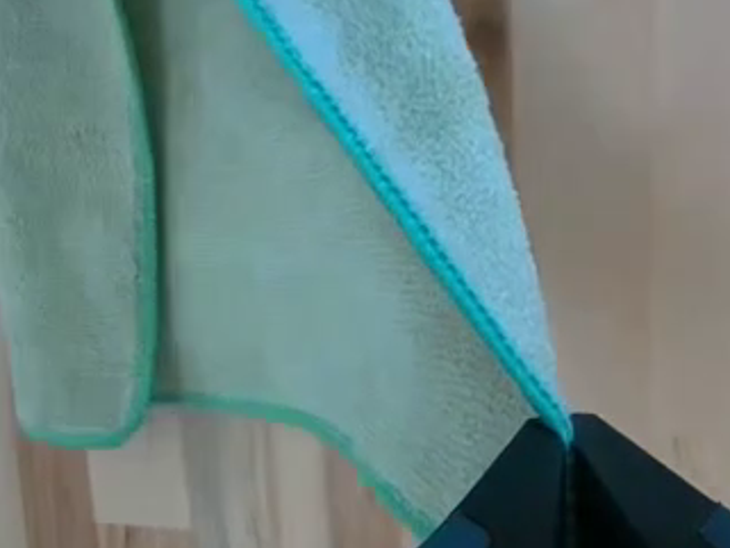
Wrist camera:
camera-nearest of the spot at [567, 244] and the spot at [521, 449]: the spot at [521, 449]
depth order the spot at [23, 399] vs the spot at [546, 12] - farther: the spot at [23, 399]
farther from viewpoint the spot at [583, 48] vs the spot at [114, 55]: the spot at [114, 55]
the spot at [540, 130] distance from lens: 232 mm
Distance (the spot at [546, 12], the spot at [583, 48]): 16 mm
